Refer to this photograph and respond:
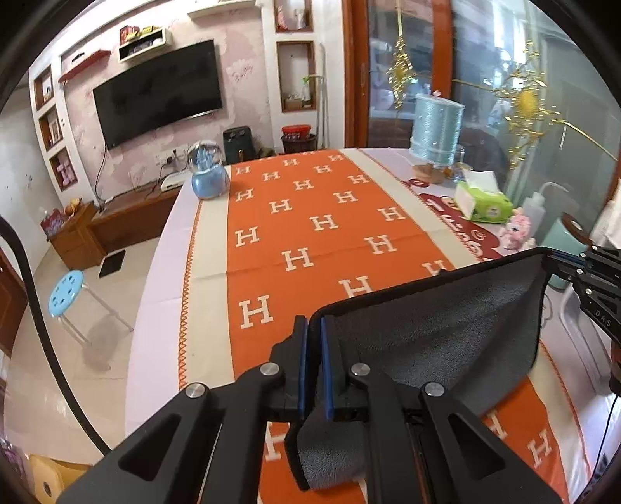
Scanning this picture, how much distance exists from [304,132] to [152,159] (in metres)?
1.354

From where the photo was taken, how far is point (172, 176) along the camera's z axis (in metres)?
1.680

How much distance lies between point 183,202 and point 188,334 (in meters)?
0.424

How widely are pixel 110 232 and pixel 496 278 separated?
2376mm

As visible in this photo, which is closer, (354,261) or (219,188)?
(354,261)

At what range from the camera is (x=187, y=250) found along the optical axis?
1.405ft

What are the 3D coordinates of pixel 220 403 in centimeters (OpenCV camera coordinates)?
(-2.8, 4.5, 6.3)

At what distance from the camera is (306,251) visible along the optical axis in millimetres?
410

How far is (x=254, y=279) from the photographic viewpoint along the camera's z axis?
1.209ft

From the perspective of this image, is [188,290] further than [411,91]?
No

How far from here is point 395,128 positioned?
1.368m

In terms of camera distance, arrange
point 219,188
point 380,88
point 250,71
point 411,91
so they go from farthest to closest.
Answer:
point 250,71 → point 380,88 → point 411,91 → point 219,188

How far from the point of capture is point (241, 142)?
157.1 centimetres

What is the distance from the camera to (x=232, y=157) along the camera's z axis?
5.405 feet

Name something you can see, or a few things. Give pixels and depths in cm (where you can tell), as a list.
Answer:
- orange H-patterned table runner [311, 233]: 44.3 cm
- blue stool [66, 294]
- towel [446, 333]: 14.4 cm
- blue snow globe [207, 173]: 53.2 cm

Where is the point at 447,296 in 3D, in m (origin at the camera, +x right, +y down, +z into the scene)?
(0.095, 0.024, 0.144)

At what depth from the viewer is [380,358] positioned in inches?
5.31

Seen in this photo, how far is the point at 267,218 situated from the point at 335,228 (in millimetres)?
145
